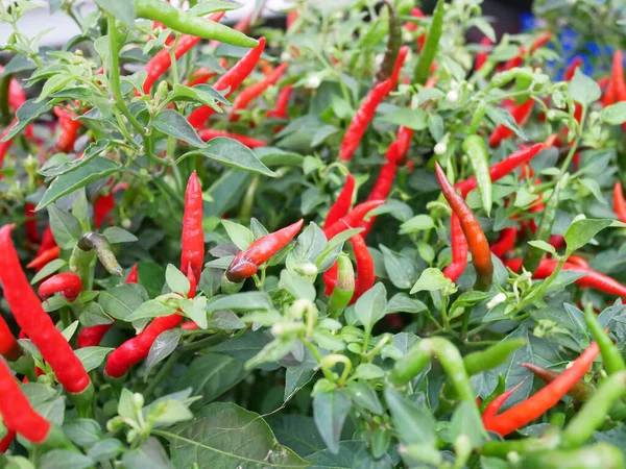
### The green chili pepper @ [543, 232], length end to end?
1.8 inches

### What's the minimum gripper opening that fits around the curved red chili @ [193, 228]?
0.4 inches

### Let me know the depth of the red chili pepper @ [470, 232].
16.6 inches

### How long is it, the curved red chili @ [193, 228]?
1.9 inches

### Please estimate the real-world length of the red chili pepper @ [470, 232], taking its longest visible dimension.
2.4 inches

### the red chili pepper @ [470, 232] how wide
0.3 inches

